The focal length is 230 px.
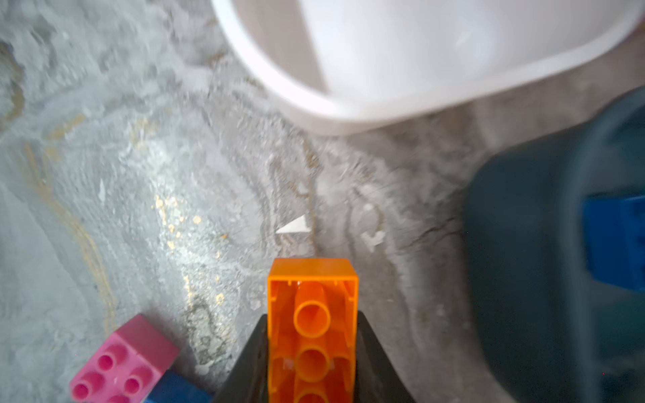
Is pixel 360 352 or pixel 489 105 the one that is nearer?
pixel 360 352

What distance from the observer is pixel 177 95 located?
13.2 centimetres

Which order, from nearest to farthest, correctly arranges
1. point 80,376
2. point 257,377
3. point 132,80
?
point 257,377 → point 80,376 → point 132,80

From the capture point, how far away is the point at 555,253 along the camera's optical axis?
7.9 centimetres

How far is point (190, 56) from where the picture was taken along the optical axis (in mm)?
132

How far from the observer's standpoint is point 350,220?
13.8 cm

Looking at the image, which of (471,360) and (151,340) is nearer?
(151,340)

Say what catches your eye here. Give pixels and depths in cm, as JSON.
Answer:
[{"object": "small white scrap", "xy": [295, 225], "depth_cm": 13.6}, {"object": "orange lego", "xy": [312, 314], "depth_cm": 8.0}]

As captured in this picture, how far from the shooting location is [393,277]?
14.0 cm

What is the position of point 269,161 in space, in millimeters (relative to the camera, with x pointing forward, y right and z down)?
(135, -22, -21)

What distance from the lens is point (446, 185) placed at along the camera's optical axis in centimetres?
14.2

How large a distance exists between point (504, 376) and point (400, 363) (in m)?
0.05

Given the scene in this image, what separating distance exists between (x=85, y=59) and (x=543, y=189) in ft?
0.76

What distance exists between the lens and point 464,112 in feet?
0.47

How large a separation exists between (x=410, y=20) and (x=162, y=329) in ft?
0.75

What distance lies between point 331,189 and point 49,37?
180mm

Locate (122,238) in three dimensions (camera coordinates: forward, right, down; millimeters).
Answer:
(129, -105, 22)

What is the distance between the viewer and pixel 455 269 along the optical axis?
0.14 m
